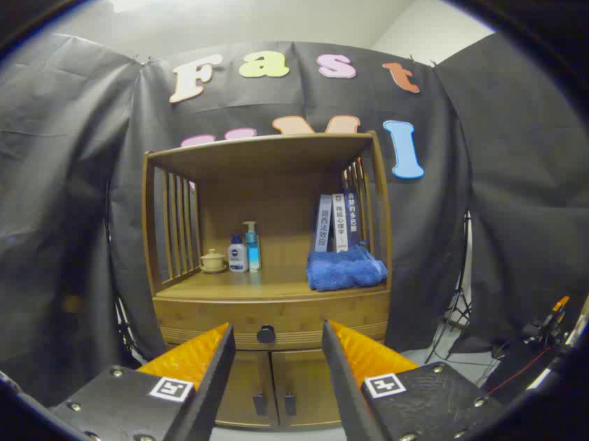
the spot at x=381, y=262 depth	47 cm
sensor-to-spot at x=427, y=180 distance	89 cm
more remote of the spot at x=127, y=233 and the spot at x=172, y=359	the spot at x=127, y=233
